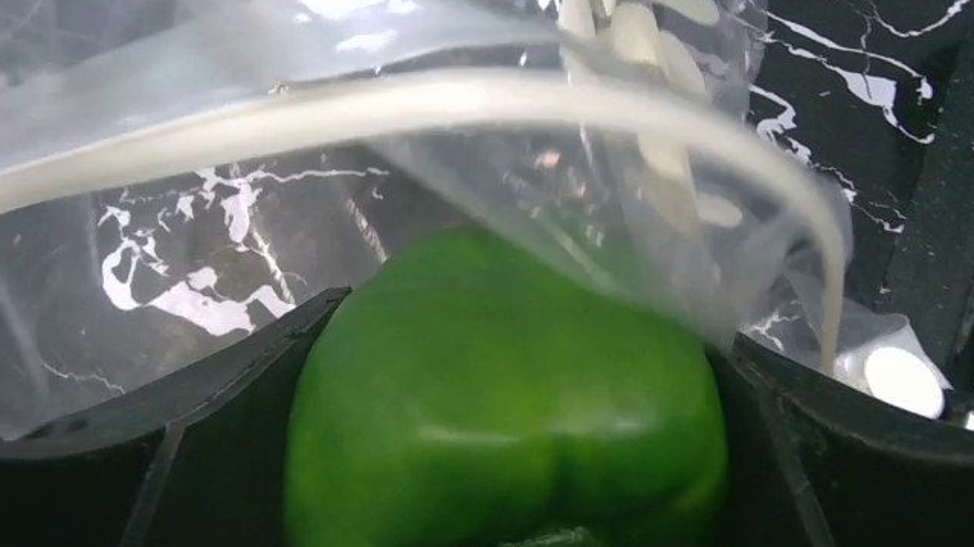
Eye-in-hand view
The green pepper sits 7.6 cm from the gripper's fingertips.
